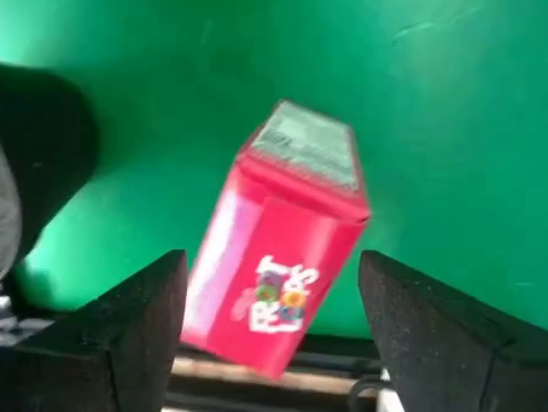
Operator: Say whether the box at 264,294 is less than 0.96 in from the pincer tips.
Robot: Yes.
